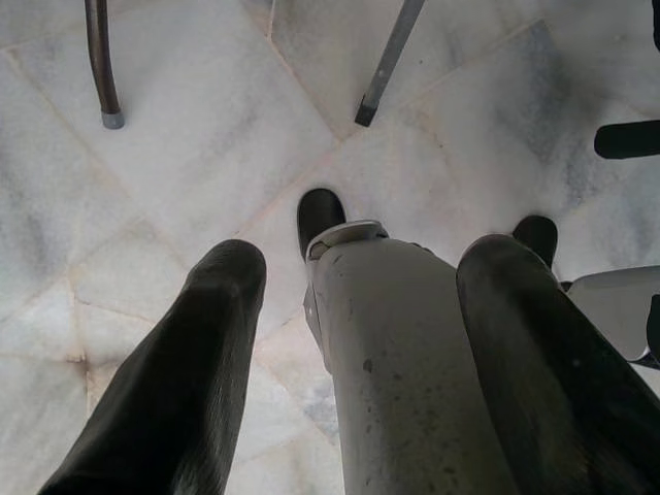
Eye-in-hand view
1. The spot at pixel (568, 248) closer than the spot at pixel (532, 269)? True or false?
false
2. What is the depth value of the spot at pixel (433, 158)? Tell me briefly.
Looks like 22.8 inches.
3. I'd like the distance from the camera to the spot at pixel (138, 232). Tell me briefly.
I'd say 22.4 inches.
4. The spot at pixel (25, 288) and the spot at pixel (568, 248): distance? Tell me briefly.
The distance is about 31.1 inches.
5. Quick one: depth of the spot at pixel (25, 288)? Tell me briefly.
Roughly 22.5 inches from the viewpoint.
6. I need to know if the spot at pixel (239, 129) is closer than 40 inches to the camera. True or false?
true
